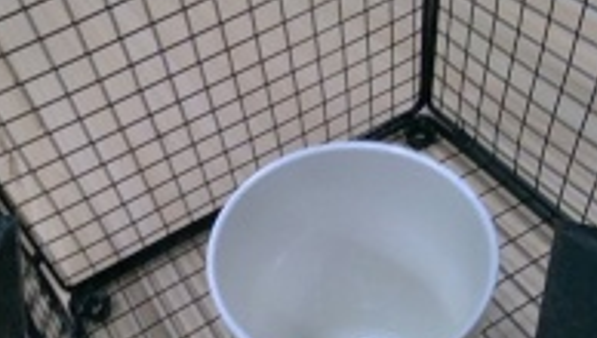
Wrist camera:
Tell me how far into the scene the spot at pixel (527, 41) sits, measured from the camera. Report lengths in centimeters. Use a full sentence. From the lens, the spot at pixel (527, 41) is about 38.1 centimeters away.
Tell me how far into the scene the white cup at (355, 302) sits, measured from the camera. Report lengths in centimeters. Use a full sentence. From the lens, the white cup at (355, 302) is about 24.2 centimeters away.
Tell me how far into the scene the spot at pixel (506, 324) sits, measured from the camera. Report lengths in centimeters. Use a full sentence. From the lens, the spot at pixel (506, 324) is about 27.1 centimeters away.
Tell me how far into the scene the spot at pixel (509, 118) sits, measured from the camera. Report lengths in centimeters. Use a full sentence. From the lens, the spot at pixel (509, 118) is about 34.6 centimeters away.
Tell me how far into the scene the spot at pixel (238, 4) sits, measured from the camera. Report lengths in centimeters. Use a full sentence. From the lens, the spot at pixel (238, 4) is about 43.9 centimeters away.
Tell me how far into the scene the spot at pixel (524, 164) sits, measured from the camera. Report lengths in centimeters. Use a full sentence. From the lens, the spot at pixel (524, 164) is about 32.5 centimeters away.
